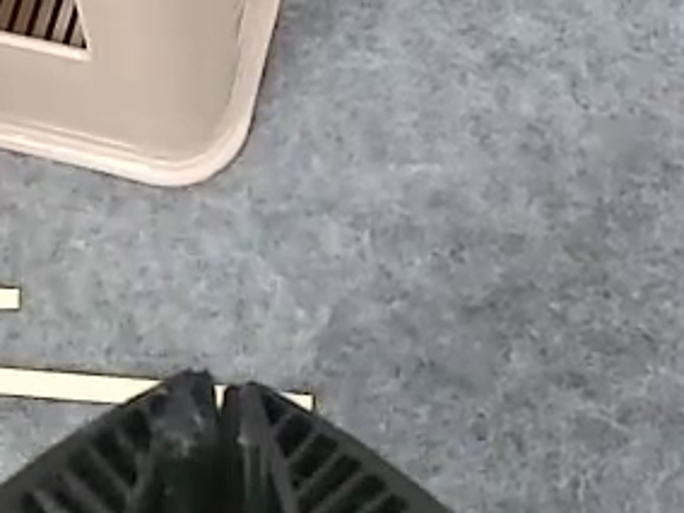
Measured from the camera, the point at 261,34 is 26.3 cm away.
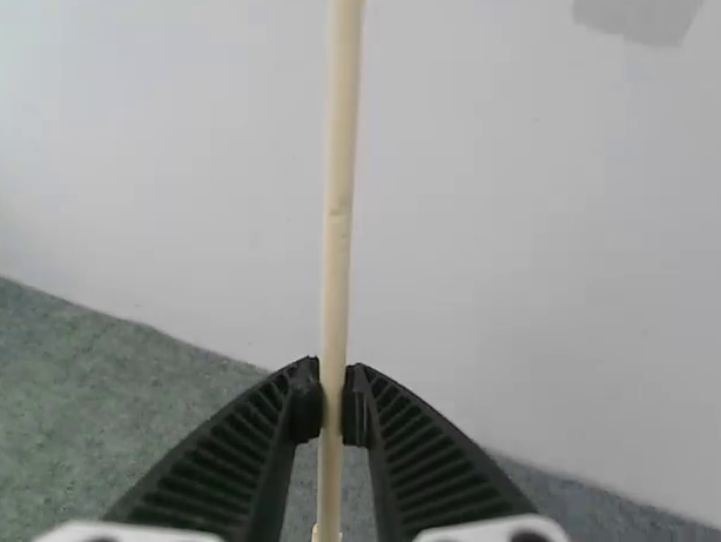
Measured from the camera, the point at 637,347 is 36.9 cm away.
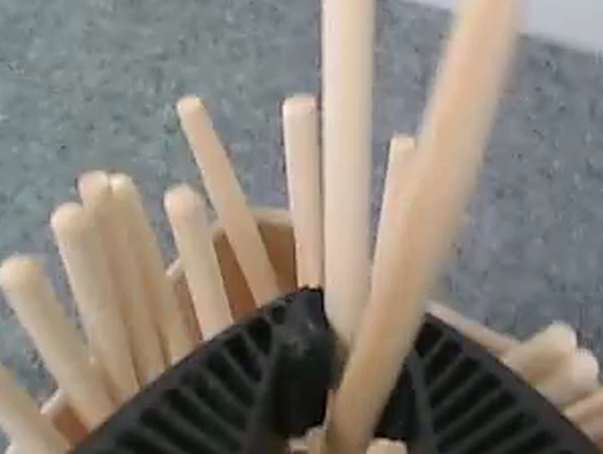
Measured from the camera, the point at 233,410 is 10.7 cm away.
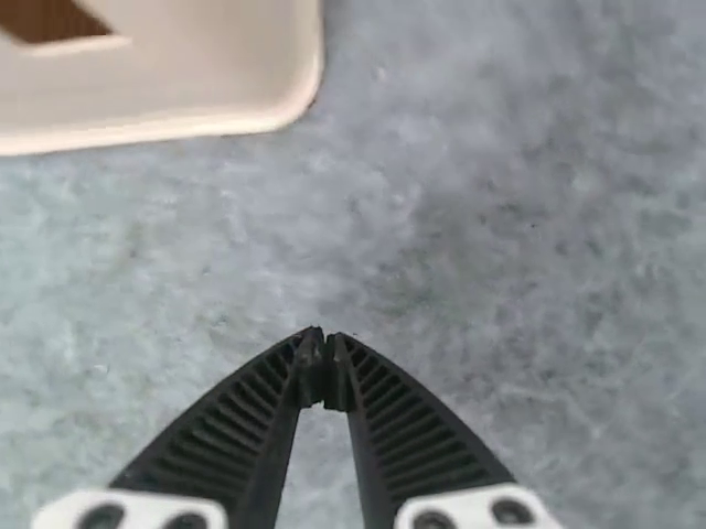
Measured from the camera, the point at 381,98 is 14.8 cm away.
